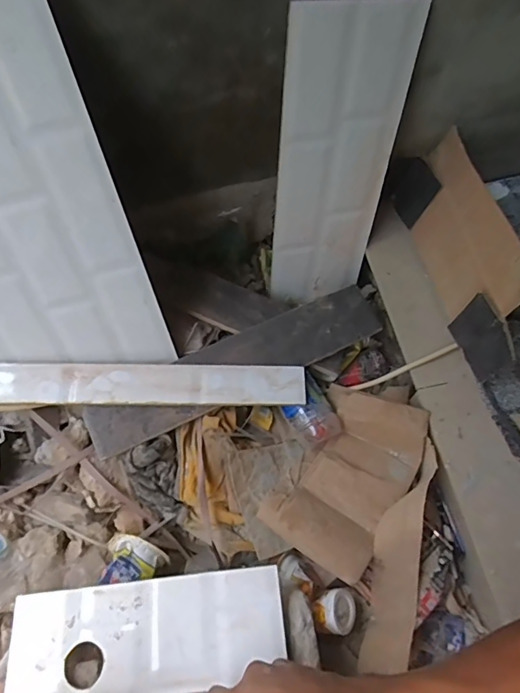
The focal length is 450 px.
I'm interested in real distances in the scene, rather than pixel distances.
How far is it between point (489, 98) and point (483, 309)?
26.0 centimetres

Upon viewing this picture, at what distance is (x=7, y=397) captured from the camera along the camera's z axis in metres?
0.531

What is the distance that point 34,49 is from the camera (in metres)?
0.352

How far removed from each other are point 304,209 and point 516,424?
14.38 inches

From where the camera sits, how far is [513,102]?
1.827ft

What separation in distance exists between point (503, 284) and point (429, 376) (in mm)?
146

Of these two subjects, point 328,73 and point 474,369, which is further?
point 474,369

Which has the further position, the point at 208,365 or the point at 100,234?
the point at 208,365

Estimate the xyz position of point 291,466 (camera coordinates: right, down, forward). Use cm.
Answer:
(4.0, 15.4, 59.4)

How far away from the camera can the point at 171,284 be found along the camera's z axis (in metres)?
0.602

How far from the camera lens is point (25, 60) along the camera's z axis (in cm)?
35.6

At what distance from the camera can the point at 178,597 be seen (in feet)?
1.470

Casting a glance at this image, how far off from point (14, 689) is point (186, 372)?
0.334 metres

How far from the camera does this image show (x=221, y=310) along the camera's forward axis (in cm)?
60.7

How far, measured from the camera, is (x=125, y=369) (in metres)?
0.555

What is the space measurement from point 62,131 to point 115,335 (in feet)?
0.752

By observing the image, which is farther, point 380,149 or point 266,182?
point 266,182

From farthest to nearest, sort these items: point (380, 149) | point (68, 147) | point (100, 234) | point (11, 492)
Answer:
point (11, 492), point (380, 149), point (100, 234), point (68, 147)

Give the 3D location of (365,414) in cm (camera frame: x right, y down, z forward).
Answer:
(12.9, 8.3, 56.2)

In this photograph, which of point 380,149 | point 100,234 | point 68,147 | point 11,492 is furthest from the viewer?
point 11,492

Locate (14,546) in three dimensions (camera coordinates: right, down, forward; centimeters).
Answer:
(-28.3, 22.9, 53.5)

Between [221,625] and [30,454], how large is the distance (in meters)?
0.316

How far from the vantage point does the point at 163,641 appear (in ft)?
1.422
